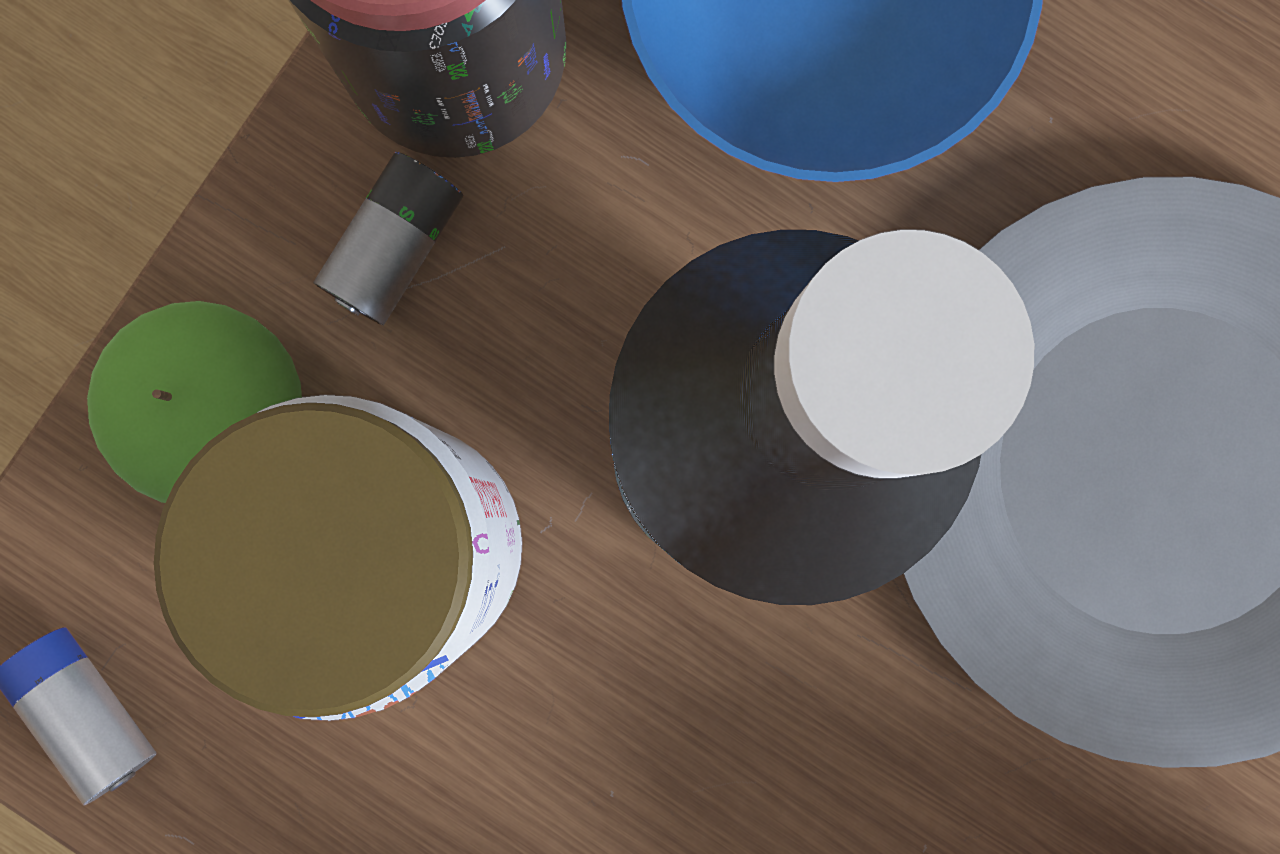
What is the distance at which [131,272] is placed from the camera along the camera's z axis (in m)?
1.285

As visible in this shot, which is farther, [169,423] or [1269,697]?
[1269,697]

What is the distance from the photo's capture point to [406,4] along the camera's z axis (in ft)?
1.139

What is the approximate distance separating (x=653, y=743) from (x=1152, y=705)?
0.525 ft

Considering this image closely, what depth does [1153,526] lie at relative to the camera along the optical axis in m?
0.473

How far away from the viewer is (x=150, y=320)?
16.88 inches

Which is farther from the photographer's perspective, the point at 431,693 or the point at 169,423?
the point at 431,693

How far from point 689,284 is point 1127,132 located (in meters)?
0.265

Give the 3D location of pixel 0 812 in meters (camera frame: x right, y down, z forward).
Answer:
(-0.555, 0.335, 1.255)

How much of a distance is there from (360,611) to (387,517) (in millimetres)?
22

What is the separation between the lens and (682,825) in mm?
469

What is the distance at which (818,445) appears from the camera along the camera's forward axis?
0.185 meters

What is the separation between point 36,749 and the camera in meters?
0.468

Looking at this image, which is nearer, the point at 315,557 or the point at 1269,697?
the point at 315,557

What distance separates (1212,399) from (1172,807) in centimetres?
13.4

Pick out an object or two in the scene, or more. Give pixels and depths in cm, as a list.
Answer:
- bottle (832, 392): 17.6 cm
- battery (74, 715): 44.4 cm

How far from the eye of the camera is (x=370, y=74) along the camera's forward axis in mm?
392

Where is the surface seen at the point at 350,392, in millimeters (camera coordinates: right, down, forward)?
(-95, -11, 476)
